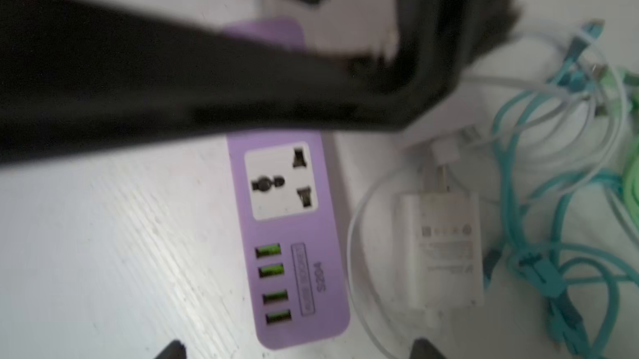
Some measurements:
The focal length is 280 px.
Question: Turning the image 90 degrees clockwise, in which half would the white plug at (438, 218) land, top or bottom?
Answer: bottom

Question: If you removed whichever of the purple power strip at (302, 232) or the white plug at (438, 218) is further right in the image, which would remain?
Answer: the purple power strip

